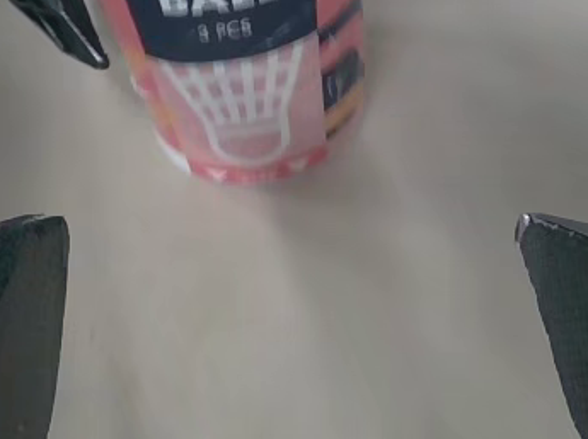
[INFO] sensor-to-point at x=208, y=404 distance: 159mm
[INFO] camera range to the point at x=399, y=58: 210mm
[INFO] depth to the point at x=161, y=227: 186mm
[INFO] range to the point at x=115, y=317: 172mm
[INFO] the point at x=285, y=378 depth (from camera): 161mm
